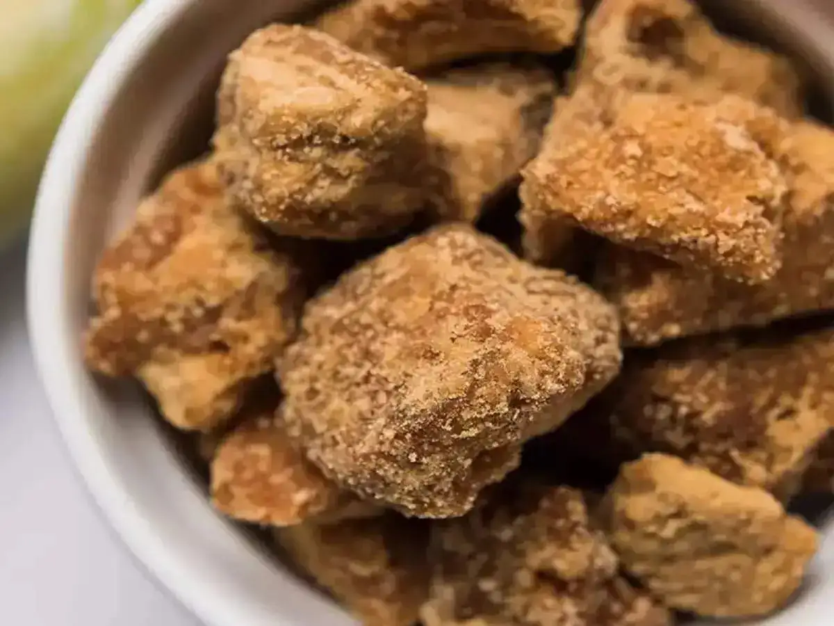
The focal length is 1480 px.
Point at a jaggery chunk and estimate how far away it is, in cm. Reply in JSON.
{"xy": [441, 367], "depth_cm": 12.7}
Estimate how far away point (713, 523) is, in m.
0.136
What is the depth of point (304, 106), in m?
0.132
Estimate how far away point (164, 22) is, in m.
0.141
